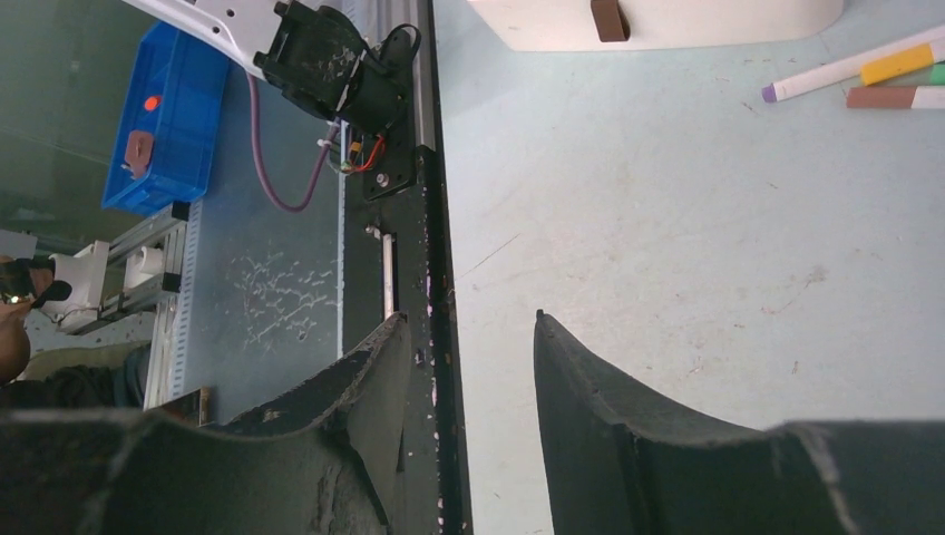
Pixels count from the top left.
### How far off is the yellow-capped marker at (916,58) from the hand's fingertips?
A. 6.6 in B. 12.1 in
B. 12.1 in

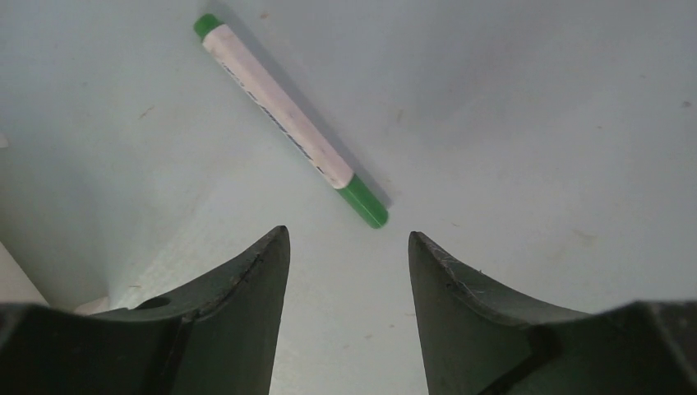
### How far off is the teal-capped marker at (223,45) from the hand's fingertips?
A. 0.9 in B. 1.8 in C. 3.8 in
C. 3.8 in

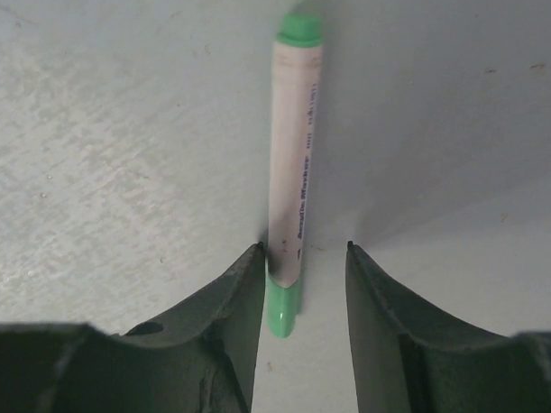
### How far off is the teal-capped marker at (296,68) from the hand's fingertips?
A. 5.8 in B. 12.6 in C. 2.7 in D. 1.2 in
C. 2.7 in

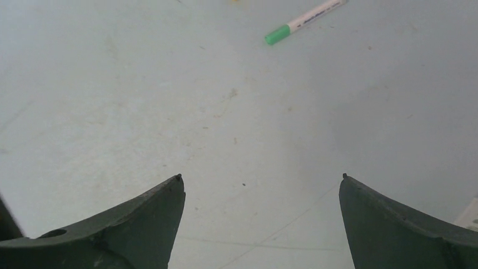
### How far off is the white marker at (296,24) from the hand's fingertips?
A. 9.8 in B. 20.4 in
A. 9.8 in

